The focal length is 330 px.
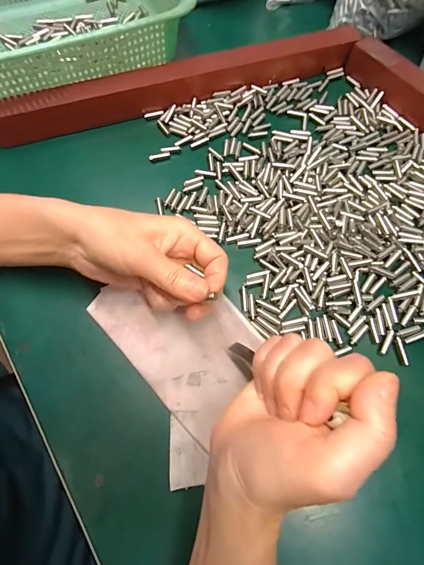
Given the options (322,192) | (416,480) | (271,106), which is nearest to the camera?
(322,192)

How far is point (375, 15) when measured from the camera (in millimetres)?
349

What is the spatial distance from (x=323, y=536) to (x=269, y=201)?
16.25 inches

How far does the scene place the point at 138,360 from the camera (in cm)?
26.0

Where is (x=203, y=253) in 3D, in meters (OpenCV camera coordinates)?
(-0.006, -0.022, 0.232)

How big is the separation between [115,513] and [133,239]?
0.18 meters

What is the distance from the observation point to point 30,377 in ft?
0.86

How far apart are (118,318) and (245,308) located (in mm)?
103

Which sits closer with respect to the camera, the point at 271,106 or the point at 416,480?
the point at 271,106

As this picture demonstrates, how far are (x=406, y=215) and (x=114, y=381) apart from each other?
29.1 centimetres

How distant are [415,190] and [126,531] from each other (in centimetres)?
36.1

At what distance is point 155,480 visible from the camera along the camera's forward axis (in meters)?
0.24

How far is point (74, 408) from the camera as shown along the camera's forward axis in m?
0.25

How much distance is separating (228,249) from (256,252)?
0.03 meters

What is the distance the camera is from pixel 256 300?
27.5 centimetres

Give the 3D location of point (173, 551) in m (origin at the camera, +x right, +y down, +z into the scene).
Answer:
(-0.024, 0.167, 0.228)

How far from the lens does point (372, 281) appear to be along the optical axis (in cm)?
28.1

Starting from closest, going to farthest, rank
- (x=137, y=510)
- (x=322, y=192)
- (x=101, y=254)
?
(x=101, y=254) < (x=137, y=510) < (x=322, y=192)

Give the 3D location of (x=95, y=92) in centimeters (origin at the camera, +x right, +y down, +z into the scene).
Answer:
(-11.4, -18.6, 30.5)

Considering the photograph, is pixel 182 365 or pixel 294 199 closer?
pixel 182 365

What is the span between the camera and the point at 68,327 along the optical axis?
272mm

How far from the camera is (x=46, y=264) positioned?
247 mm

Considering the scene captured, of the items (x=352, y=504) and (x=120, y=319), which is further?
(x=352, y=504)
